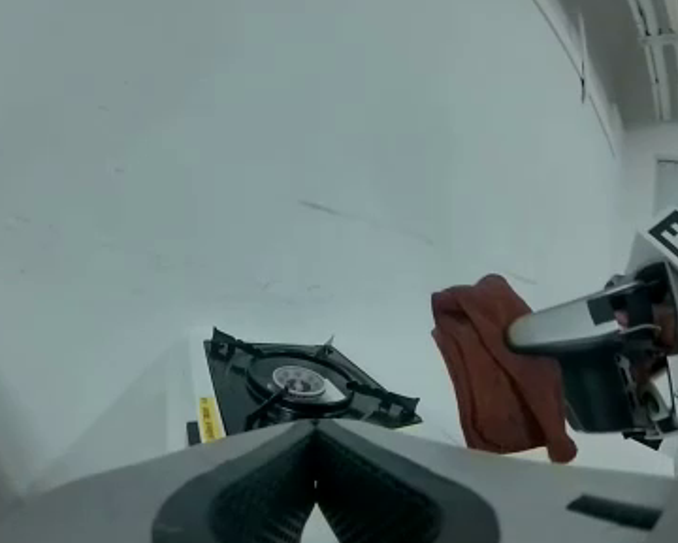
Compare the depth of the point at (191, 161) and the point at (545, 108). Which is farther?
1: the point at (545, 108)
2: the point at (191, 161)
Answer: 1
What's the as-the-crow-flies distance from the point at (545, 108) to the stove at (302, 381)?
1: 38.2 cm
2: 67.5 cm
3: 119.4 cm
Answer: 3
distance camera the point at (80, 76)
1: 10.7 cm
2: 16.2 cm
3: 24.5 cm
4: 37.0 cm
Answer: 3
